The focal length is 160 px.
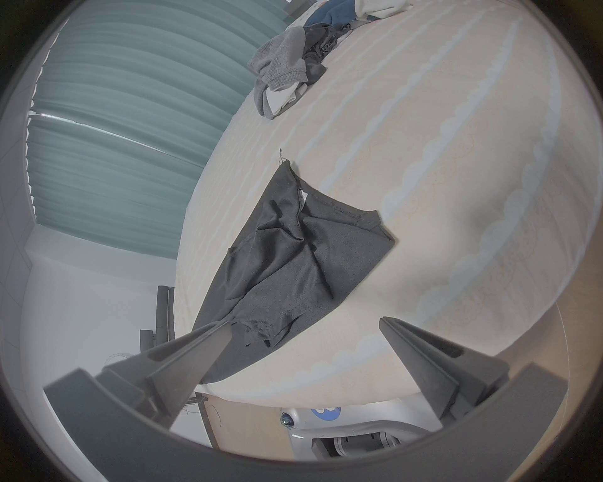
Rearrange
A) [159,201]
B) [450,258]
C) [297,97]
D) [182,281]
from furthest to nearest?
1. [159,201]
2. [182,281]
3. [297,97]
4. [450,258]

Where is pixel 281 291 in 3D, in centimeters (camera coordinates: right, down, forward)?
(-2.1, 5.5, 17.1)

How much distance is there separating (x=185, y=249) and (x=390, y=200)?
3.301 ft

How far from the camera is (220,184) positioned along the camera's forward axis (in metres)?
0.524

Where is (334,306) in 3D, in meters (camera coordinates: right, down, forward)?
(0.029, 0.056, 0.134)

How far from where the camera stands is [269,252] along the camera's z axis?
0.172 meters

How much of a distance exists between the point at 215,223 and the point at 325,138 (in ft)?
1.276

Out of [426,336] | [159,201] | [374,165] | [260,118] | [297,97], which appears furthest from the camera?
[159,201]

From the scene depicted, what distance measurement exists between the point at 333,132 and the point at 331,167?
0.059 m

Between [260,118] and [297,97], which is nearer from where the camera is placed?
[297,97]

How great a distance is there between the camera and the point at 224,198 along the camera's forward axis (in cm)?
43.9

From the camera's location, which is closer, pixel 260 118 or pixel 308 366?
pixel 308 366

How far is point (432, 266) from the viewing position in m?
0.091

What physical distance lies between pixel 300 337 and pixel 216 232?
381 millimetres

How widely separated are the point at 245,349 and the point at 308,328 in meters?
0.127

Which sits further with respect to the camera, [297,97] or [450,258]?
[297,97]

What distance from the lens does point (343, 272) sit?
13.2 centimetres

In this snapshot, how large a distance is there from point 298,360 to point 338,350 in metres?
0.052

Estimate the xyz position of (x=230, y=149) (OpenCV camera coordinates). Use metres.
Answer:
(-0.295, -0.382, 0.589)

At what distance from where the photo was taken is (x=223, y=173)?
0.546m

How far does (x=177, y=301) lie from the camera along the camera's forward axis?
0.725m

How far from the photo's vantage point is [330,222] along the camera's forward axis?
0.474 feet

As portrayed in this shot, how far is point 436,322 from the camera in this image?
0.082 m
